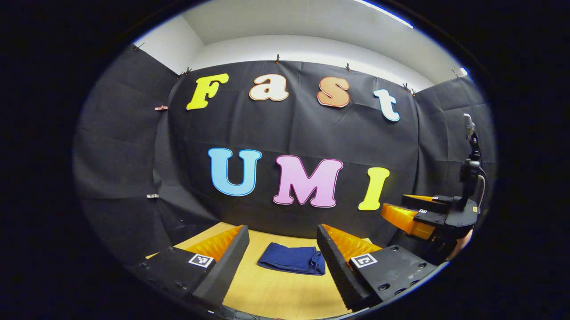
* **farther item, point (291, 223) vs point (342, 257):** point (291, 223)
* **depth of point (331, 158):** 21.2 in
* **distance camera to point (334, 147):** 21.0 in
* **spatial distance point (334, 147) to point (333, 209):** 11.6 in
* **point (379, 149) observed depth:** 19.9 in
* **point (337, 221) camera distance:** 21.8 in
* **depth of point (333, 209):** 21.8 in
